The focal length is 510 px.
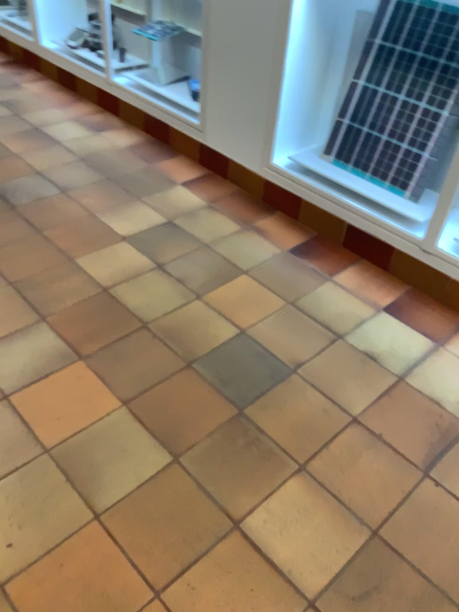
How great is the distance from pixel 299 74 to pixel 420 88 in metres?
0.57

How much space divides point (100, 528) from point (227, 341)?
2.45ft

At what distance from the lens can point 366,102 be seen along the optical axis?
7.32 feet

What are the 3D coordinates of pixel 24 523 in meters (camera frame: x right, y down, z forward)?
(-0.51, 0.55, 1.27)

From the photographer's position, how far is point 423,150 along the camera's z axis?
209 centimetres

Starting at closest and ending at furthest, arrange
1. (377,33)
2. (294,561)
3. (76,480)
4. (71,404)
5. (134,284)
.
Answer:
1. (294,561)
2. (76,480)
3. (71,404)
4. (134,284)
5. (377,33)

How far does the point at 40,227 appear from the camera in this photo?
226 cm

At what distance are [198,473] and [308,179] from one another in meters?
1.46

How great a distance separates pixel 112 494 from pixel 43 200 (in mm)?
1562

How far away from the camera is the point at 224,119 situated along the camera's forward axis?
256 centimetres

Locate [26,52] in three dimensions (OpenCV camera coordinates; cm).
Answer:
(-155, -190, 395)

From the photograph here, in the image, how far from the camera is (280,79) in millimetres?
2215

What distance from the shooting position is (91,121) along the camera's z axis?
316 cm

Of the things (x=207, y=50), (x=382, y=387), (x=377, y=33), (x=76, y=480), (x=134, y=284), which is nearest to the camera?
(x=76, y=480)

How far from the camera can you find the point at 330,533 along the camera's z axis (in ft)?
4.29

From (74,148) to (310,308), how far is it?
172 centimetres

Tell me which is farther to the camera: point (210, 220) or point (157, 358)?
point (210, 220)

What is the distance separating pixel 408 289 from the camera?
2.12m

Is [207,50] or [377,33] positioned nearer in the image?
[377,33]

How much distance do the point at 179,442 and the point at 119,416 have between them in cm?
20

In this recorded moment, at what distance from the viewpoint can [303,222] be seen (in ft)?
7.90

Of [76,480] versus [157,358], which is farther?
[157,358]

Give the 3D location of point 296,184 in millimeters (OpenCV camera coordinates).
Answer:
(313, -532, 2371)
